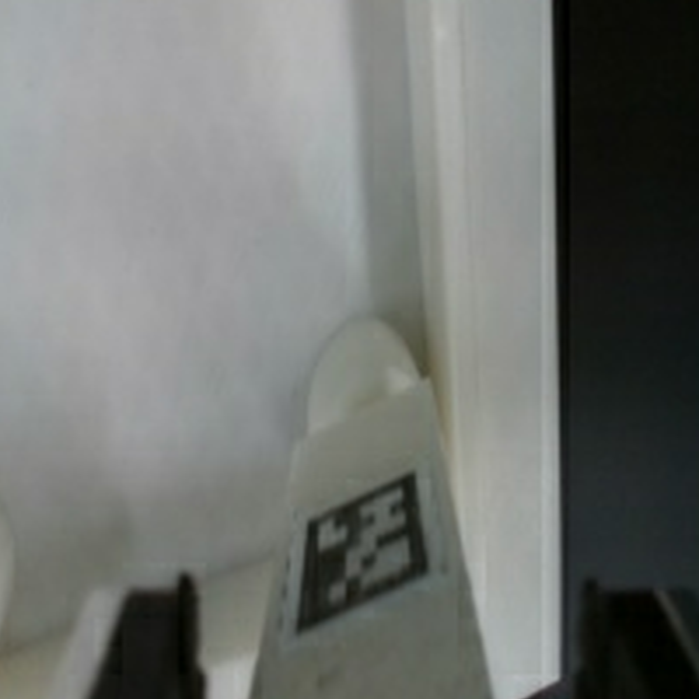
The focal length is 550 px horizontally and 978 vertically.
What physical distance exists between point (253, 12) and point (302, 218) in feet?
0.101

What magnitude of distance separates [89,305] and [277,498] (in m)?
0.057

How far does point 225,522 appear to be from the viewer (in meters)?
0.156

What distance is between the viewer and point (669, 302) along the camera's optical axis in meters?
0.166

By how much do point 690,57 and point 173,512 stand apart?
16.0 centimetres

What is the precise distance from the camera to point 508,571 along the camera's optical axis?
143 millimetres

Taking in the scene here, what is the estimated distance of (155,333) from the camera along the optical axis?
0.144 m

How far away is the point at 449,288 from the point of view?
12.6 centimetres

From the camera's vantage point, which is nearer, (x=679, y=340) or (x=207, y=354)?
(x=207, y=354)

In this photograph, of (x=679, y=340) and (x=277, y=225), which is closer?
(x=277, y=225)

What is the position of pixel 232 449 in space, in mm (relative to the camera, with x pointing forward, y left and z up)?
(153, 32, -15)

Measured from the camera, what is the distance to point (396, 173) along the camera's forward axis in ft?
0.478

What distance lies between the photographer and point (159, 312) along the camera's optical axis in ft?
0.471

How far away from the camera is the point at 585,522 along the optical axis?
0.578ft

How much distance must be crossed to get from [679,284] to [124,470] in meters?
0.163

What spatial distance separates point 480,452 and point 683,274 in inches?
3.10

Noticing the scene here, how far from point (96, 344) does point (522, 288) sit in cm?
10.7

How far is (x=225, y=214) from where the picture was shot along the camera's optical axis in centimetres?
14.1

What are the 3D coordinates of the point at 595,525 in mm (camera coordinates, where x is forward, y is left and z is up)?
(177, -79, -32)

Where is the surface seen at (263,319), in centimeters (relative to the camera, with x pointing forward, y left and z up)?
(14.8, 2.3, 0.4)
